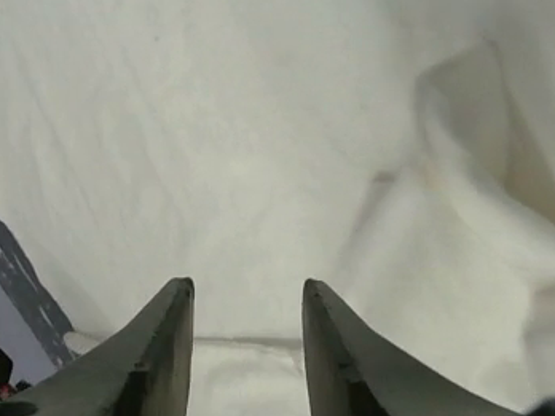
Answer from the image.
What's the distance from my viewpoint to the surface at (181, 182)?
33.6 cm
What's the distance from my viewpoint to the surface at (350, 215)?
25.8 cm
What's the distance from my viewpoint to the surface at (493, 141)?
18.8 cm
